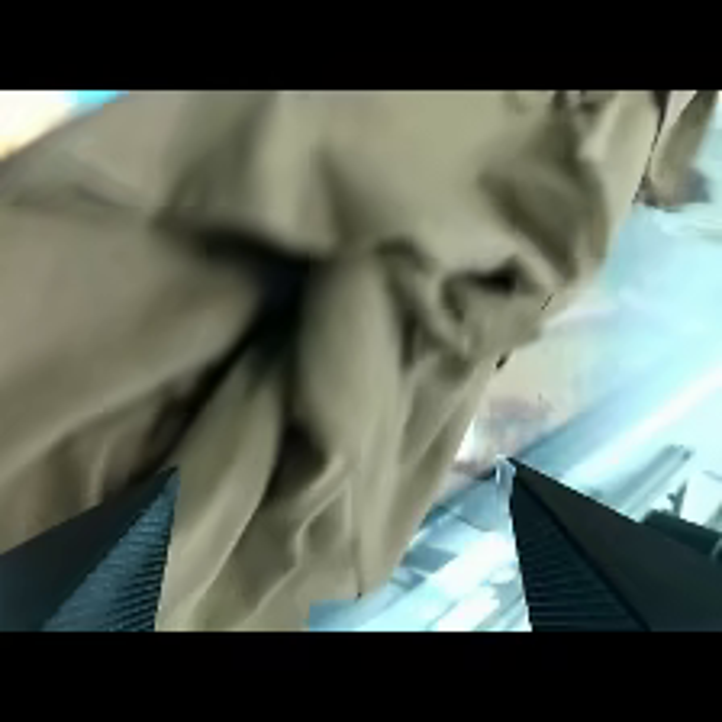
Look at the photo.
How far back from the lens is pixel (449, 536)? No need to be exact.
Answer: 0.51 m
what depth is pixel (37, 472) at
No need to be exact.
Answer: 0.26 m
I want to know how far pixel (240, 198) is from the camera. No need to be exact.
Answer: 0.29 m
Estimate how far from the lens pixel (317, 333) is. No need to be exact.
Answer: 0.33 m
